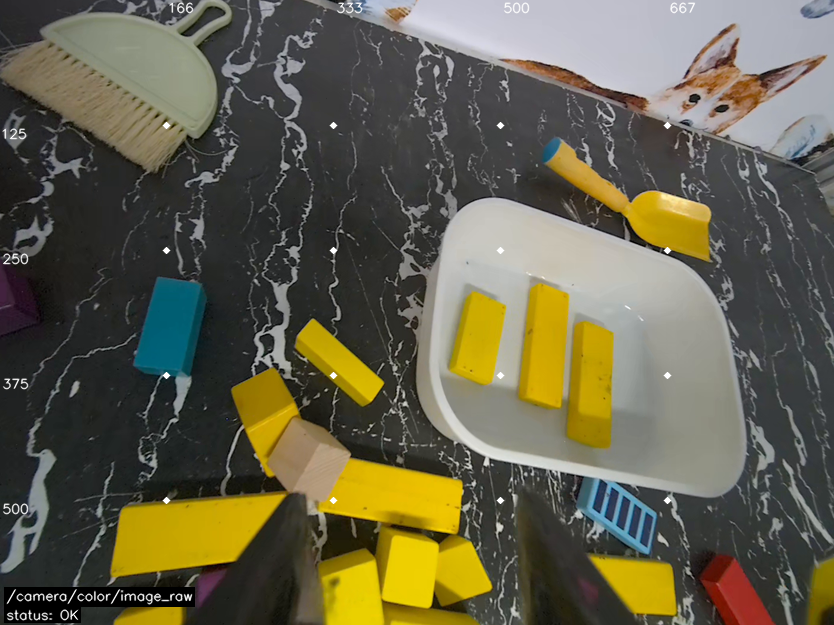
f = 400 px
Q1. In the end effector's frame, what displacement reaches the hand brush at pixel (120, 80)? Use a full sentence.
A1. In the end effector's own frame, reaching the hand brush at pixel (120, 80) takes a move of 8 inches left, 3 inches up and 10 inches forward.

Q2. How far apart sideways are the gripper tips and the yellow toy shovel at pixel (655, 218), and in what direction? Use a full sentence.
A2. The TCP must translate sideways to align with the yellow toy shovel at pixel (655, 218), by 10 inches right.

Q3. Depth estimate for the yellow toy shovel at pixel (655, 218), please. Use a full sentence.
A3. The photo places the yellow toy shovel at pixel (655, 218) at a depth of 16 inches.

